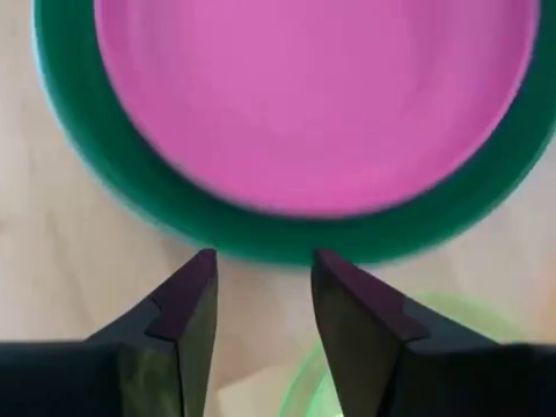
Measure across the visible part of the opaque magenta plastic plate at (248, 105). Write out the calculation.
Actual span ≈ 16.6 cm
Edges: (126, 108), (506, 108)
Span in pixels = 506 - 126 = 380 px
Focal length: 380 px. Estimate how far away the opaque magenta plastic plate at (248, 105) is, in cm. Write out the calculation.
Depth = focal length × actual span / span in pixels = 380 × 16.6 / 380 = 16.6 cm
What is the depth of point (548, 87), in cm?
17.4
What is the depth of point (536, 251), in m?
0.20
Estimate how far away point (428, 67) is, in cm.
17.9
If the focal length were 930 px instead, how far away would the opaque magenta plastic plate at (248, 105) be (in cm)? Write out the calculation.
Depth = focal length × actual span / span in pixels = 930 × 16.6 / 380 = 40.6 cm
